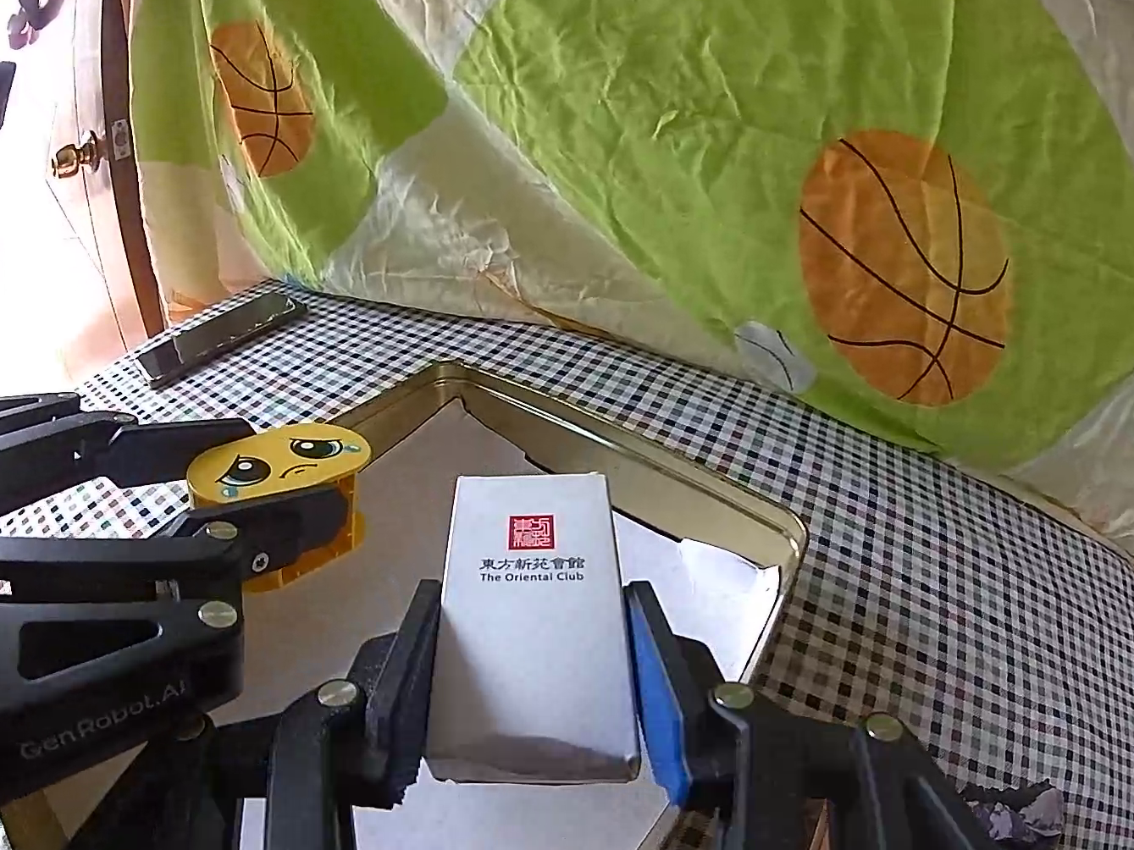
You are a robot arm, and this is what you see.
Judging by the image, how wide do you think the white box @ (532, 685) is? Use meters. I'd estimate 0.039 m.
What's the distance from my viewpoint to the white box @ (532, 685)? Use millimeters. Estimated at 94 mm.
